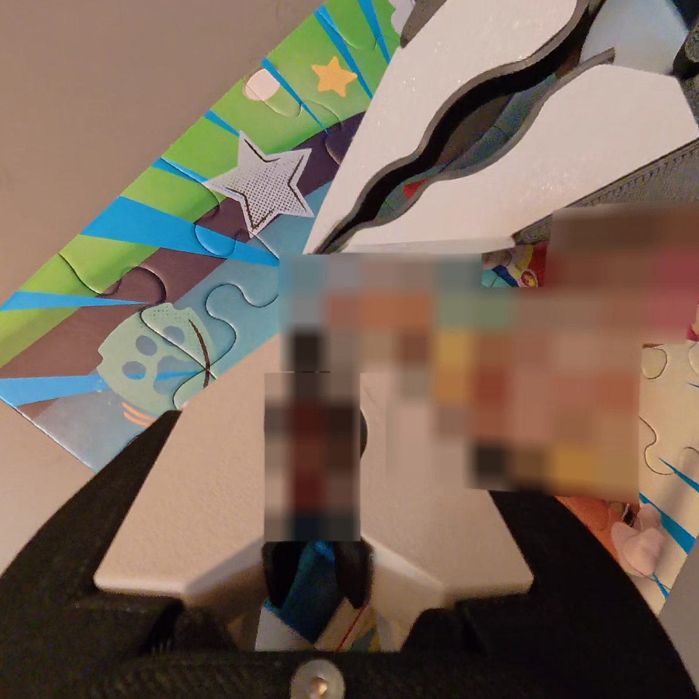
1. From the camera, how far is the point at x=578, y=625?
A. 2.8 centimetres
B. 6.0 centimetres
B
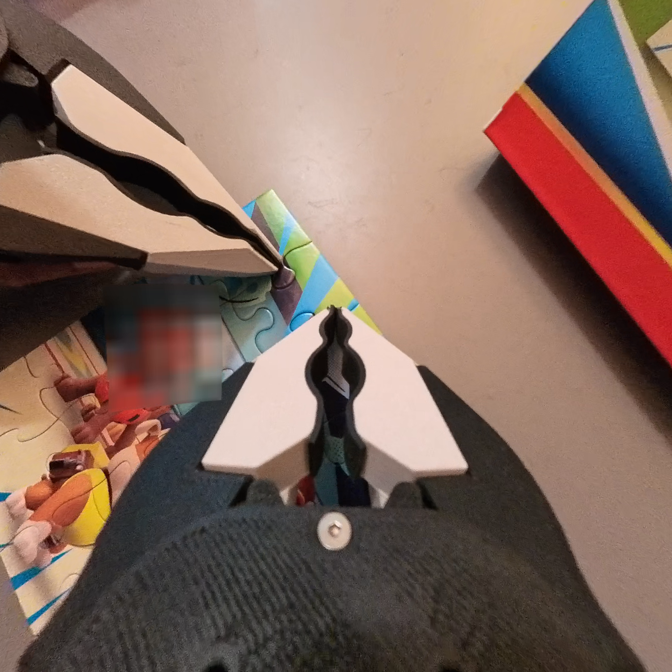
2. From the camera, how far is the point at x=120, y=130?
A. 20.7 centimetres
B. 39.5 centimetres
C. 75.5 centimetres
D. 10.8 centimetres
D
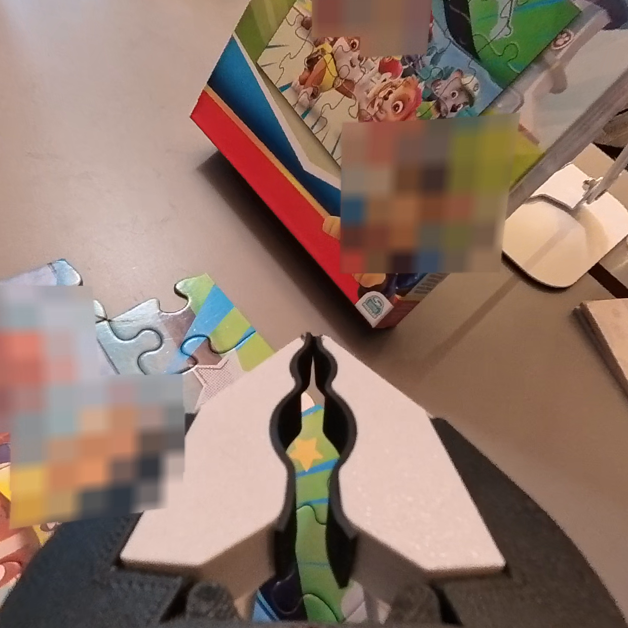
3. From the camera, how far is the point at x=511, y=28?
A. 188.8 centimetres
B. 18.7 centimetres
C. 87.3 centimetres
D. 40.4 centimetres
B
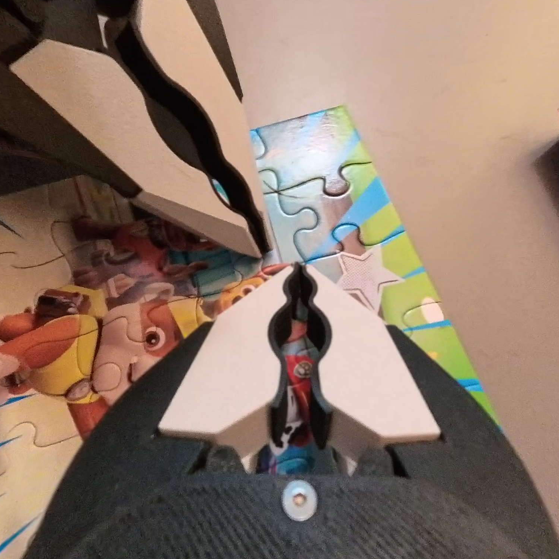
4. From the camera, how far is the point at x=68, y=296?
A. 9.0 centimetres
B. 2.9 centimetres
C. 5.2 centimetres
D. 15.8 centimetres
D
